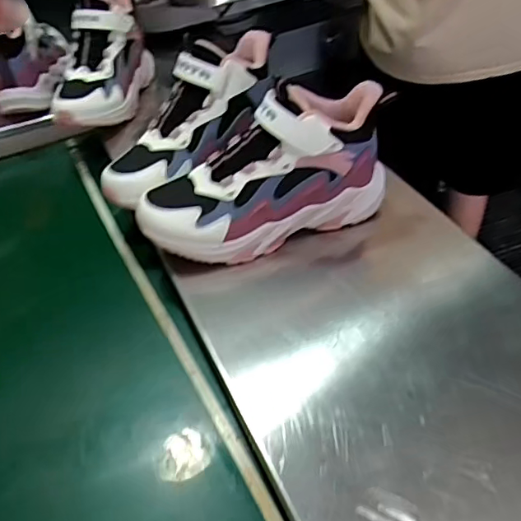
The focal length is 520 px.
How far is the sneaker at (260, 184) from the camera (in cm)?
51.6
